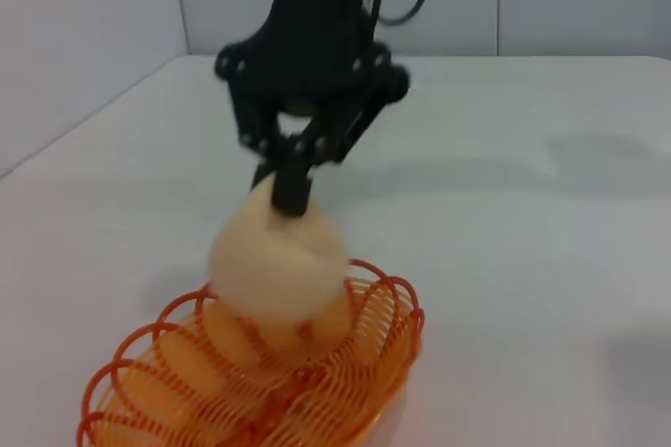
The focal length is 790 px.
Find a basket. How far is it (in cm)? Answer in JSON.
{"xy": [224, 387], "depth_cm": 38.3}
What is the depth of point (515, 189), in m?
0.614
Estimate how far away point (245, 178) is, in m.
0.661
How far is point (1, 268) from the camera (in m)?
0.555
